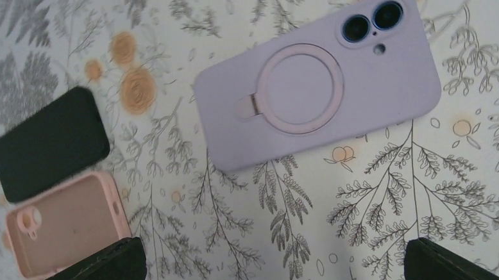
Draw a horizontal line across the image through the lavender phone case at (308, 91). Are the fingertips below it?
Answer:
Yes.
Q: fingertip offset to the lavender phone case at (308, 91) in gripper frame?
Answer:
Travel 2.1 centimetres to the right, 3.2 centimetres up and 10.6 centimetres forward.
